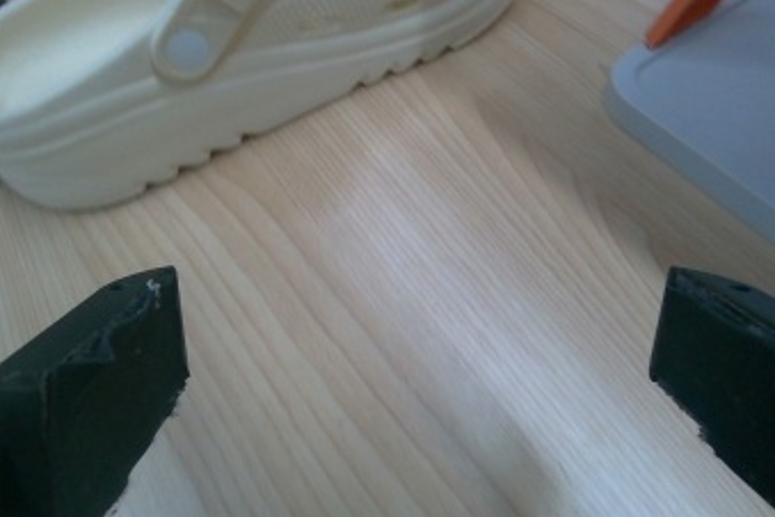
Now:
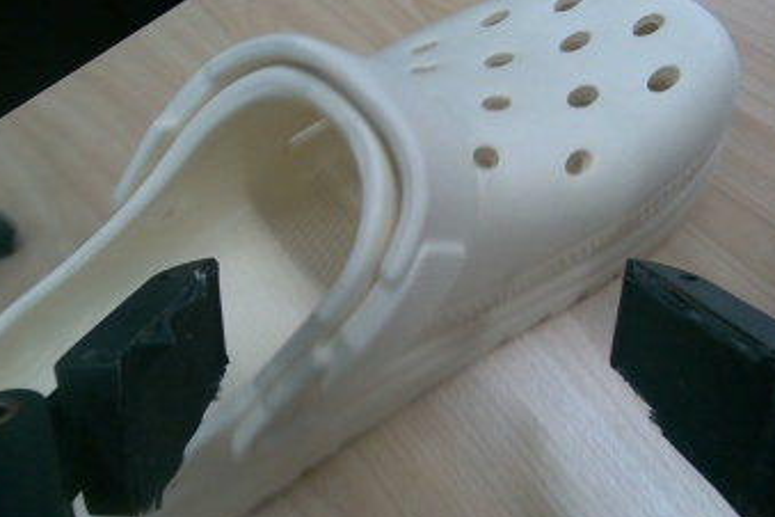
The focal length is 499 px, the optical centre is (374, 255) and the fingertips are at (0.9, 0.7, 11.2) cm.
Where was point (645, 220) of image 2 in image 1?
out of view
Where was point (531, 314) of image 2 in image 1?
[382, 58]
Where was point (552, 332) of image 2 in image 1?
[408, 90]
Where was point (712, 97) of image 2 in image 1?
out of view
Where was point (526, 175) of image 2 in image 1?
out of view
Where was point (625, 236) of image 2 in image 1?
[446, 0]
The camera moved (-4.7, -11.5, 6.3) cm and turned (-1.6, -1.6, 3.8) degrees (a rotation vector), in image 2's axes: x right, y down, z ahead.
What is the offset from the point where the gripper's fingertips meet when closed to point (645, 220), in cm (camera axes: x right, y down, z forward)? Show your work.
In image 1: out of view, so can't triangulate
Depth by eye ~ 14.9 cm
Right of the camera = (x - centre x) * depth / focal length = (645 - 374) * 14.9 / 499 = 8.1 cm
Down from the camera = (y - centre y) * depth / focal length = (220 - 255) * 14.9 / 499 = -1.0 cm
From the fingertips = (right, down, depth) - fingertips = (8.1, -1.0, 14.9) - (0.9, 0.7, 11.2) = (7.2, -1.7, 3.7) cm
Between the fingers? no
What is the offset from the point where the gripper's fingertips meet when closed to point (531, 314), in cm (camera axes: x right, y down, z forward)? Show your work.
In image 1: (382, 58)
Lens distortion: small
With the camera's turn undone = (382, 58) rotated by (1.6, 1.6, -3.8) degrees = (382, 41)
Shift in y = 41 - 314 = -273 px
Pixels from centre = 41 - 255 = -214 px
Depth = (focal length * move down - pixels from centre * move ahead) / shift = (499 * (-11.5) - (-214) * 6.3) / (-273) = (-5738.5 - (-1348.2)) / (-273) = -4390.3 / (-273) = 16.1 cm
Right of the camera = (x - centre x) * depth / focal length = (531 - 374) * 16.1 / 499 = 5.1 cm
Down from the camera = (y - centre y) * depth / focal length = (314 - 255) * 16.1 / 499 = 1.9 cm
From the fingertips = (right, down, depth) - fingertips = (5.1, 1.9, 16.1) - (0.9, 0.7, 11.2) = (4.2, 1.2, 4.9) cm
Between the fingers? no
